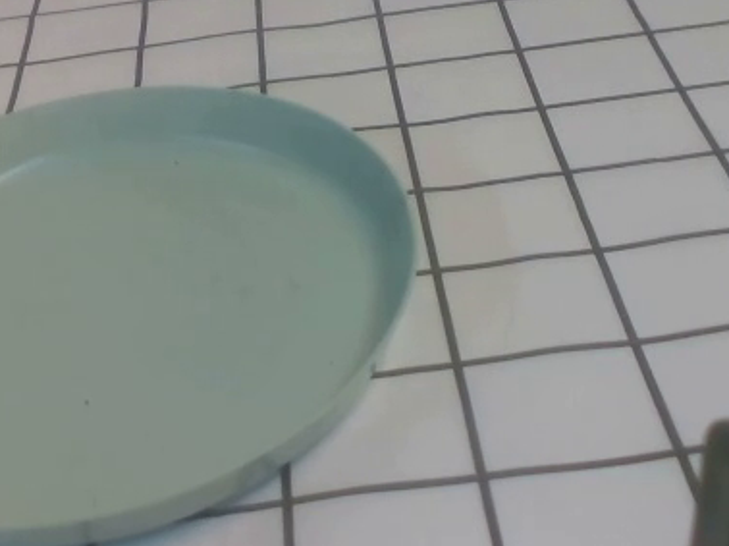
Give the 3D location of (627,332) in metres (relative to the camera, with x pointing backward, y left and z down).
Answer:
(-0.321, -0.072, 0.016)

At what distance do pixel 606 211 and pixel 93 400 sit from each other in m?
0.165

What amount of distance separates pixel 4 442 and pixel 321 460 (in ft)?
0.283

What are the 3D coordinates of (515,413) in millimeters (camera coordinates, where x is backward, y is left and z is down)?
(-302, -39, 36)

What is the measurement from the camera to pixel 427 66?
0.444 metres

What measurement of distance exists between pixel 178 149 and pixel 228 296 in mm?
82

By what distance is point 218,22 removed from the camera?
48.9cm

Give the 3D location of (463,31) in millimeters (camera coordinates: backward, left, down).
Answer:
(-462, -39, -95)

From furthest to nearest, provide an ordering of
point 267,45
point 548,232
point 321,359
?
point 267,45
point 548,232
point 321,359

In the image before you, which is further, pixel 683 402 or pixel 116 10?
pixel 116 10

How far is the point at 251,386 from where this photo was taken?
0.317 metres

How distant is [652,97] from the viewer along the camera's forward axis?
0.411 m

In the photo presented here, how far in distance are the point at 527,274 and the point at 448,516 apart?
3.61 inches

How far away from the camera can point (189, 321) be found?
13.41 inches

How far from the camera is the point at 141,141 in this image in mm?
411

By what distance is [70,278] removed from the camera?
362 mm

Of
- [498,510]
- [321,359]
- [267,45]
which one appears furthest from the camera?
[267,45]

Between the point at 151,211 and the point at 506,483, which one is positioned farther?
the point at 151,211

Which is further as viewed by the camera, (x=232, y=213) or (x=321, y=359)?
(x=232, y=213)

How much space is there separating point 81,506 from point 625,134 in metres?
0.217

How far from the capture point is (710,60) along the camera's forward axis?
42.6cm

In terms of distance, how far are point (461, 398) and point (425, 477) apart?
0.028m

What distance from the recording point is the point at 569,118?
0.406 m
